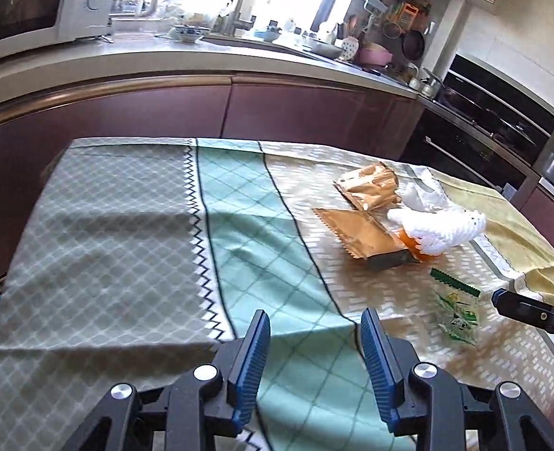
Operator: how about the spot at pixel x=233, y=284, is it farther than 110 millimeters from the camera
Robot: Yes.
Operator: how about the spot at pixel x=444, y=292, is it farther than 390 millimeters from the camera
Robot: No.
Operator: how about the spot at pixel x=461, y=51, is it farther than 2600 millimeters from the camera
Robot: No.
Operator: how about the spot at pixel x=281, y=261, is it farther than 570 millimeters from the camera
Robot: No.
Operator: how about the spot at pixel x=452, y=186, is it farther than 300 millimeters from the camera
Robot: Yes.
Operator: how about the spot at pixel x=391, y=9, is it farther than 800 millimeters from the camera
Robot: Yes.
